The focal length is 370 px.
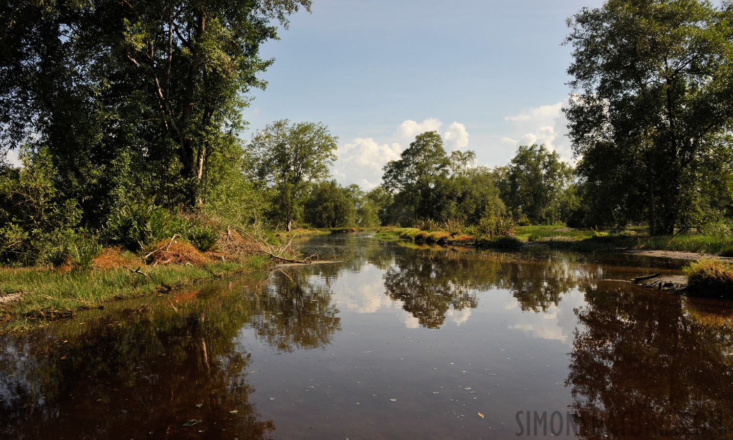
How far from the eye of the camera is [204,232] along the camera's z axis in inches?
625

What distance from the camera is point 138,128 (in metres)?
18.1

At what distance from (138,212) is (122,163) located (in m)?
3.27

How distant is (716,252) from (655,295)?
36.9ft

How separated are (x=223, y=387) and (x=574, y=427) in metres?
4.64

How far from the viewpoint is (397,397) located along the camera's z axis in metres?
5.04

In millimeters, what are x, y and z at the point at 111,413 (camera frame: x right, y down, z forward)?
(-3200, 2431, 4578)

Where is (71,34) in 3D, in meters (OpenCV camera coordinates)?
(-13.03, -8.18, 16.14)

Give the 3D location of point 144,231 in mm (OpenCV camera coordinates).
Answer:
(-8249, 408, 13539)

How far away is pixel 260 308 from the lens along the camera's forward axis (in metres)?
9.94

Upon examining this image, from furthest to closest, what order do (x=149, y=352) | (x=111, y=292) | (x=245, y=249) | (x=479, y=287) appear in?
(x=245, y=249) > (x=479, y=287) > (x=111, y=292) > (x=149, y=352)

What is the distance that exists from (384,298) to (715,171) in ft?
78.0

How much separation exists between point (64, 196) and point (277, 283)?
344 inches

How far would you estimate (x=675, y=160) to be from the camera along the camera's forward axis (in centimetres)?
2255

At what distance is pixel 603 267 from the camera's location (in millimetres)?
17078

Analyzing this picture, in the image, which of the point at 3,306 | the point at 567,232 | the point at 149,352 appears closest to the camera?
the point at 149,352

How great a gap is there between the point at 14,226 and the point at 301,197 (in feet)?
137

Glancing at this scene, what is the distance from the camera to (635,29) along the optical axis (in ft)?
70.5

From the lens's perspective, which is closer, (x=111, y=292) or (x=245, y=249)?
(x=111, y=292)

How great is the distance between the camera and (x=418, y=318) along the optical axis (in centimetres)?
920

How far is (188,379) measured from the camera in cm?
554

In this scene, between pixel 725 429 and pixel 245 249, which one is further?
pixel 245 249

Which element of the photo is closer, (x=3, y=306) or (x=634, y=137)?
(x=3, y=306)
